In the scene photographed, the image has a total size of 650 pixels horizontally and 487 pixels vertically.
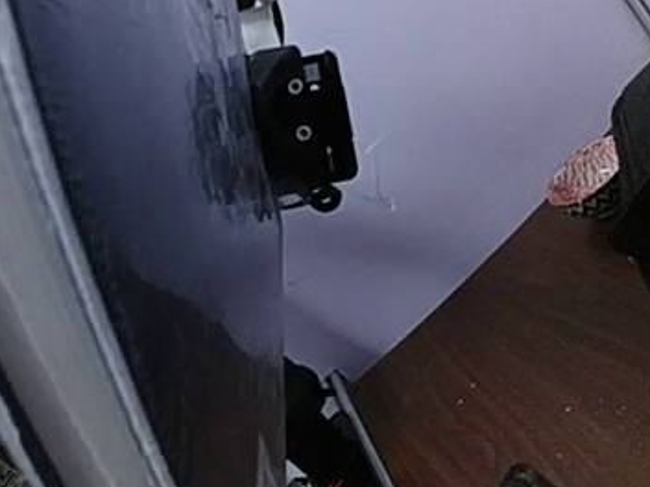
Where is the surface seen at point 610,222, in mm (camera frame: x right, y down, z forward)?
(324, -18, 664)

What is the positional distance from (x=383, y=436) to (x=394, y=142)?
38.2 cm

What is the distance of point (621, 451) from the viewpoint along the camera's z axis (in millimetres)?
426

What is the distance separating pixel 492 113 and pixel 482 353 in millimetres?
360

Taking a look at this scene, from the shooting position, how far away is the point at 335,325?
0.863 m

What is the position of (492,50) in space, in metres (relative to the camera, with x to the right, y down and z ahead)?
(0.240, -0.267, 0.837)

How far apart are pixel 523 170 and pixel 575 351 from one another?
15.11 inches

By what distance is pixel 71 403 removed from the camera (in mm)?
62

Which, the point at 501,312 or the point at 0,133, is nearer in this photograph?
the point at 0,133

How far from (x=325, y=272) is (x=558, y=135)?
15.67 inches

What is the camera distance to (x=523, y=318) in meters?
0.661

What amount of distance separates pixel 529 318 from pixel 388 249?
0.255 metres

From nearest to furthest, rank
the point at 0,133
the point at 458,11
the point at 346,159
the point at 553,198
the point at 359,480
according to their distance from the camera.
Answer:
the point at 0,133 → the point at 346,159 → the point at 359,480 → the point at 553,198 → the point at 458,11

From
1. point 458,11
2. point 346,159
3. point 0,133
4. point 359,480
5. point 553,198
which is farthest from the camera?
point 458,11

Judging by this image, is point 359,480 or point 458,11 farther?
point 458,11

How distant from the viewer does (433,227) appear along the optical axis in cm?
86.4

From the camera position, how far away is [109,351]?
60 millimetres

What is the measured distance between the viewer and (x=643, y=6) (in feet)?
2.788

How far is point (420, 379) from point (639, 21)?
0.656 meters

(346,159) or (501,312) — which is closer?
(346,159)

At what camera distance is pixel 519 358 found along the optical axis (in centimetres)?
61.2

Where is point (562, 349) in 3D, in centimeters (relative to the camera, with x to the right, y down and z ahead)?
(22.9, 10.5, 57.4)

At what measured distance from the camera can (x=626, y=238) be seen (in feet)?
1.177
